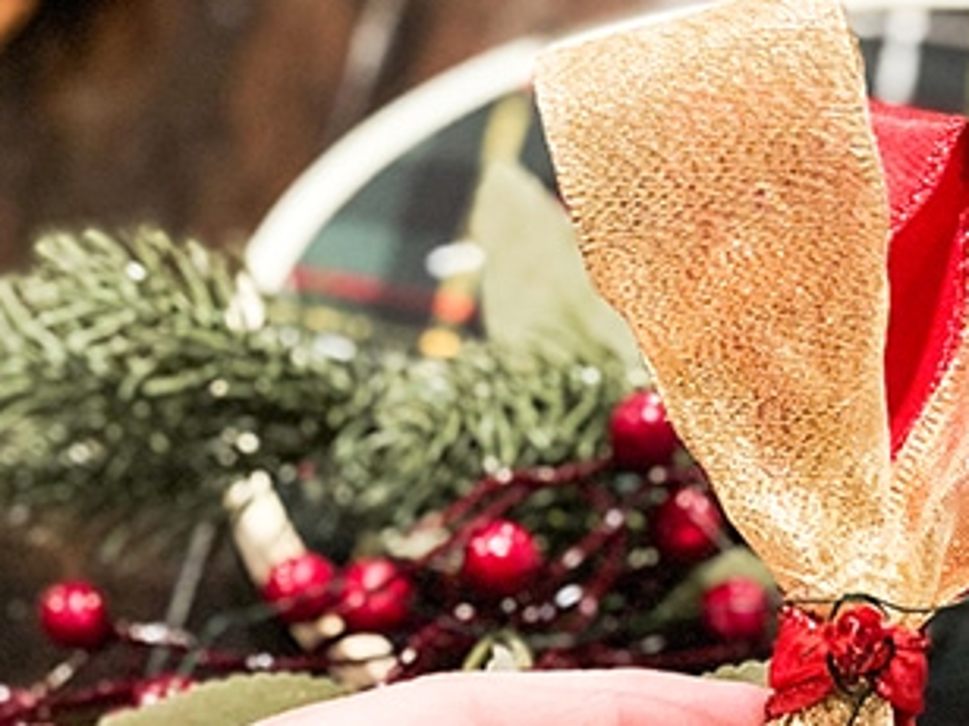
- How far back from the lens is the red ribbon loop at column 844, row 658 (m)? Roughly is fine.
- 0.43 m
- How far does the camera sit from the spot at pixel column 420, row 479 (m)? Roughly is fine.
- 0.53 m
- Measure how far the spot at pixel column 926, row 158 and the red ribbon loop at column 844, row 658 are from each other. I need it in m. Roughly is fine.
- 0.06 m
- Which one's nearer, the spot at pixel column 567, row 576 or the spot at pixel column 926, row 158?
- the spot at pixel column 926, row 158
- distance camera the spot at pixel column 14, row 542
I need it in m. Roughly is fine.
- 0.58 m
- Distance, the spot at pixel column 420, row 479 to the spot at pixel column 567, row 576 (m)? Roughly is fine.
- 0.03 m
